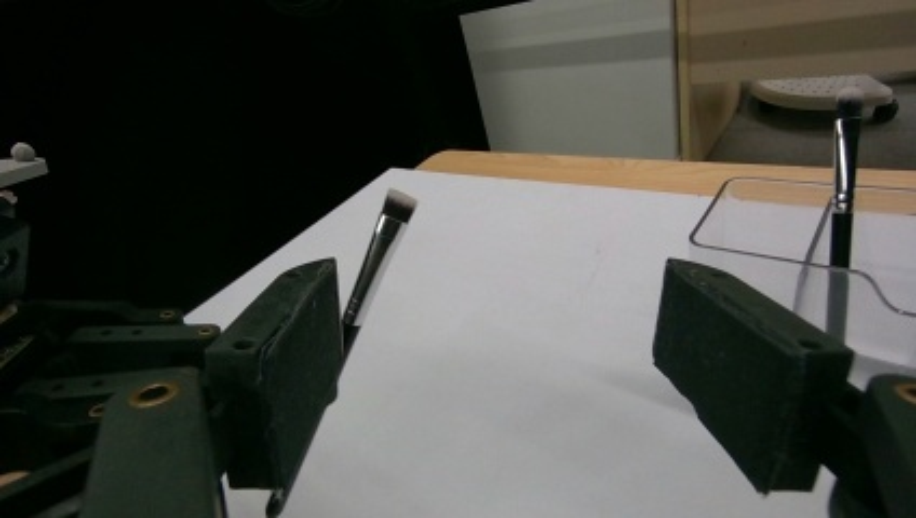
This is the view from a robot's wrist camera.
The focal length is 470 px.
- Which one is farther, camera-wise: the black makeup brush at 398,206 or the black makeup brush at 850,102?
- The black makeup brush at 850,102 is the more distant one.
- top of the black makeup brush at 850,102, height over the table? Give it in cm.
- It reaches 13.6 cm.
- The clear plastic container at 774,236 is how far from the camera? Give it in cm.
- Around 23.6 cm.
